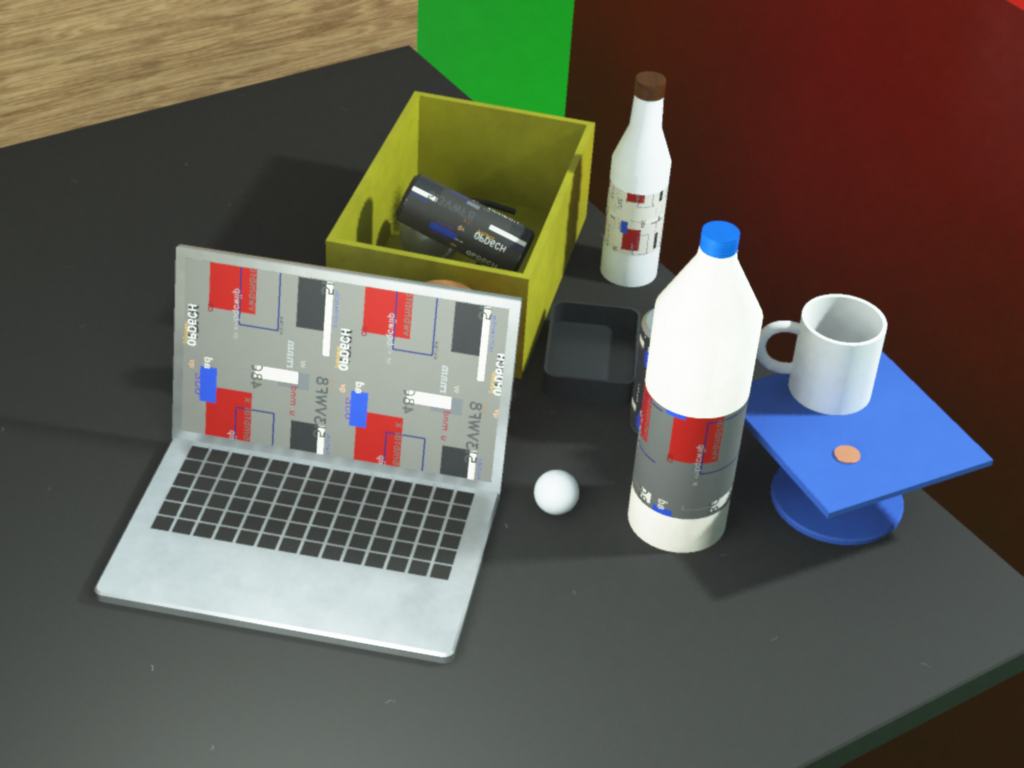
Quick check: how far is the mug seen at x=828, y=362 from the ball seen at x=556, y=492 (metres)?
Answer:
I'd say 0.26 m.
Would the bottle seen at x=637, y=190 be farther from the viewpoint than pixel x=352, y=594? (Y/N)
Answer:
Y
I need to know: is the mug seen at x=828, y=362 over 4 m from the camera? (Y/N)
Answer:
N
Camera-to-laptop seen at x=324, y=455 range (metres)?
Answer:
Close to 1.62 m.
